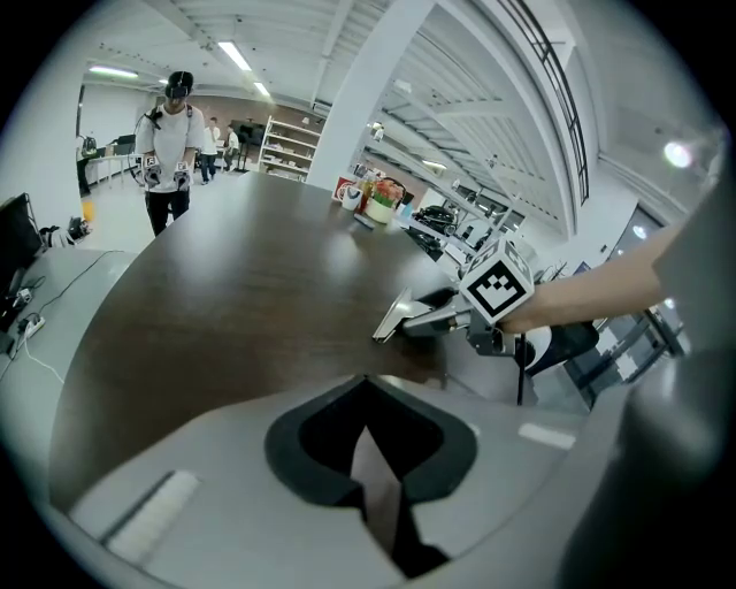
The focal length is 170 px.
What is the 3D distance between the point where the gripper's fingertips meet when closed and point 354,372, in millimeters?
93

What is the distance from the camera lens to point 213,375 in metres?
0.123

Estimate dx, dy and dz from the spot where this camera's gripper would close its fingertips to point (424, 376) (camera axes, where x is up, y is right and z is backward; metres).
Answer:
(-0.065, 0.080, -0.117)

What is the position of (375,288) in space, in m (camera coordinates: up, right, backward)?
(0.012, 0.024, -0.338)

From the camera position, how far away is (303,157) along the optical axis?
12.500ft

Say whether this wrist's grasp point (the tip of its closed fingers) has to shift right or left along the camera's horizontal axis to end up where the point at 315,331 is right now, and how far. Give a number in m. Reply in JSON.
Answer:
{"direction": "left", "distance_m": 0.068}

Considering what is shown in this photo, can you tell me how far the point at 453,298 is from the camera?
0.806 ft

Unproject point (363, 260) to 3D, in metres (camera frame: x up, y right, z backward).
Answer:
(0.079, 0.002, -0.405)

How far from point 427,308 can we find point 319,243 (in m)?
0.271

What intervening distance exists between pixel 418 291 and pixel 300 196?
1.842 feet

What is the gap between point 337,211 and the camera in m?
0.624

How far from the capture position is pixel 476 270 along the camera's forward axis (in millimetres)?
188

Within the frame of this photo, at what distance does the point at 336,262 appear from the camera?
348 mm

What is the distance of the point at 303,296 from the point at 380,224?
0.574m

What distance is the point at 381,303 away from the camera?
1.022 ft

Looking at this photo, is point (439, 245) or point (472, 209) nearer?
point (472, 209)

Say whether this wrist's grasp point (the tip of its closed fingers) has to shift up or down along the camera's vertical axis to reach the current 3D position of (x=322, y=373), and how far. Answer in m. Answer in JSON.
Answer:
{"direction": "down", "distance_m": 0.033}

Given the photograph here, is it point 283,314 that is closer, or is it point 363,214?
point 283,314

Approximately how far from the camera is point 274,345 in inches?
6.88

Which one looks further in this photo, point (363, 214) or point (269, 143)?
point (269, 143)

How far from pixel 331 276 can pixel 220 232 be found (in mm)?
234

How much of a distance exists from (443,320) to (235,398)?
0.865 feet

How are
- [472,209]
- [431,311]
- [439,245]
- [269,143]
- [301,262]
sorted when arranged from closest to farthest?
[431,311] < [301,262] < [472,209] < [439,245] < [269,143]

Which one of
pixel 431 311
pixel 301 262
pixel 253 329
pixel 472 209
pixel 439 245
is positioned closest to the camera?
pixel 253 329

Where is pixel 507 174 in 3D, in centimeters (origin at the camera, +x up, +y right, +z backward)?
(254.0, 305.8, -260.7)

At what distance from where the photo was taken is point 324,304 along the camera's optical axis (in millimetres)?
252

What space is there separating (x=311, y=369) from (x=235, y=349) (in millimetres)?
83
